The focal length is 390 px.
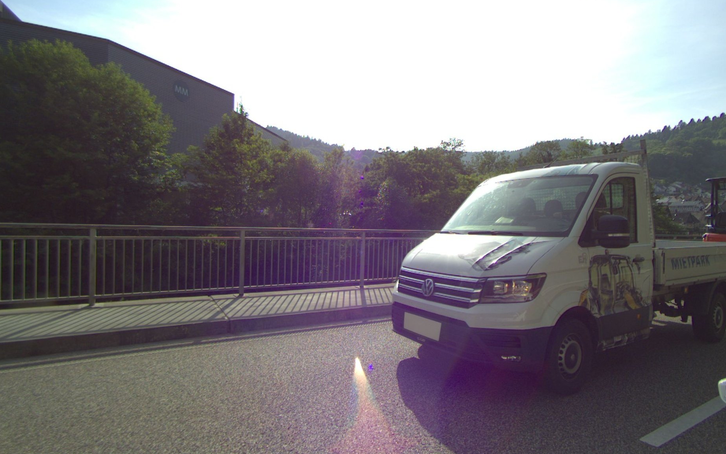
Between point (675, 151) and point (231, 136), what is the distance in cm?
3069

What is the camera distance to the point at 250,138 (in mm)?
30419

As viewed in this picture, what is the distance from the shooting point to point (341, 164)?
33629 millimetres

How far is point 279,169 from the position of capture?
3309cm

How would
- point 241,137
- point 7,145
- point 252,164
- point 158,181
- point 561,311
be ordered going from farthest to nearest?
point 241,137, point 252,164, point 158,181, point 7,145, point 561,311

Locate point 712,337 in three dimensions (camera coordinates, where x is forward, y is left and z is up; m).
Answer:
(5.55, -4.98, -1.52)

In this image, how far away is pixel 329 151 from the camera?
33.3m

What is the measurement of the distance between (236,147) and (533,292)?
28.7 meters

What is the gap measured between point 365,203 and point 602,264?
36.6 meters

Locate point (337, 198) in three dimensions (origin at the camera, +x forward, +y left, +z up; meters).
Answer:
(33.13, 2.17, 2.37)

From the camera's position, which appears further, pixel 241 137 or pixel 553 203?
pixel 241 137

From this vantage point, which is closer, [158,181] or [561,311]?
[561,311]

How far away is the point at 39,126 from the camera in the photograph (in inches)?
918

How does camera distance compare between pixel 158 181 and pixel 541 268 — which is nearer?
pixel 541 268

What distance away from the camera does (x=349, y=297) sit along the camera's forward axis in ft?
23.4

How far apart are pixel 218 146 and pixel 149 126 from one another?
6812mm

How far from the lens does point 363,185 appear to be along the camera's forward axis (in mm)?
40350

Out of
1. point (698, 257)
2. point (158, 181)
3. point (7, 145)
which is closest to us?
point (698, 257)

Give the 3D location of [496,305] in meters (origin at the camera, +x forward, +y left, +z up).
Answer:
(4.52, -1.55, -0.88)

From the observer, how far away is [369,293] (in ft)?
24.6

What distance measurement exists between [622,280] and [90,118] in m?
27.4

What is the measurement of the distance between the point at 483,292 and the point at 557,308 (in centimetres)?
82

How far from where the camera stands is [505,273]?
4375 mm
